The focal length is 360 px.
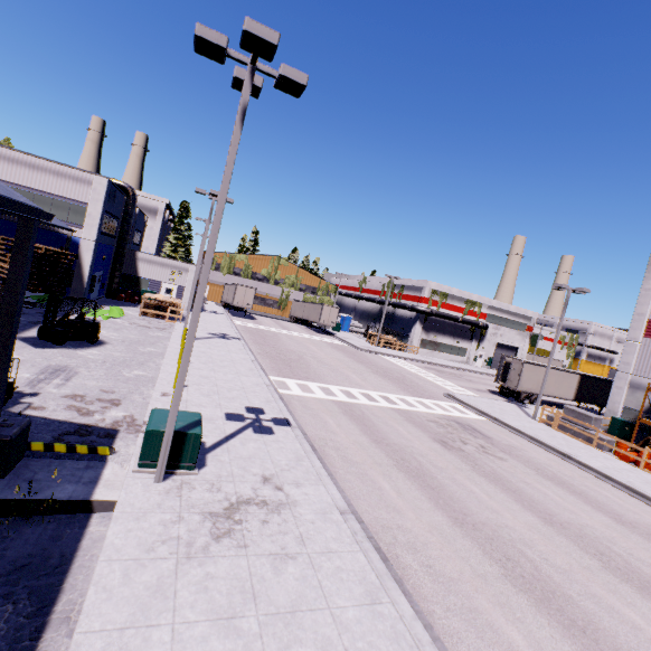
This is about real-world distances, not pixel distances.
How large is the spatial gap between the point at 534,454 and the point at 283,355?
17.9 meters

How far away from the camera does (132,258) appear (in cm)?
3622

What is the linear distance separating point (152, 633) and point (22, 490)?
15.1 feet

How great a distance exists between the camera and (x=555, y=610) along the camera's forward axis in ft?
26.1

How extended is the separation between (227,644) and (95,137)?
86080mm

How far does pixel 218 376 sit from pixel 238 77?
13181 millimetres

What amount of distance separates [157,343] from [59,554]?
16489mm

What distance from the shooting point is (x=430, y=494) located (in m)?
11.7

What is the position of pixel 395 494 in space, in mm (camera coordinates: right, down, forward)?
(2153, 5196, 11161)

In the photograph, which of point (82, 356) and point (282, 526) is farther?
point (82, 356)

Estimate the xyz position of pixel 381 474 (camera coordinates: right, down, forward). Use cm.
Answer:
(192, 504, 1227)

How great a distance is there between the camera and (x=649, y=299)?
90.9ft

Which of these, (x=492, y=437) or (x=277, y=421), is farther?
(x=492, y=437)

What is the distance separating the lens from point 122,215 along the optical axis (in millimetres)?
34284

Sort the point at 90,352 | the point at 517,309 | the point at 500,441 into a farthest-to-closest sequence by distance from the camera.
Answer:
the point at 517,309
the point at 500,441
the point at 90,352

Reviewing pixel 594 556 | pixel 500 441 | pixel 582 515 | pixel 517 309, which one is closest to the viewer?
pixel 594 556

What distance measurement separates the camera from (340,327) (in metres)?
57.5

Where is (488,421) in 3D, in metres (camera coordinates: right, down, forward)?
(10.66, 6.24, 23.61)

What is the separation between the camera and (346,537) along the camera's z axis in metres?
8.19

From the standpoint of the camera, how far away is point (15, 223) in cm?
2625

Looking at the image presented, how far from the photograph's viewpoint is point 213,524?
7.57 meters

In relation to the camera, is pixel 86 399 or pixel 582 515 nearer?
pixel 86 399

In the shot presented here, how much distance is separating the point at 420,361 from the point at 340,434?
33267 mm
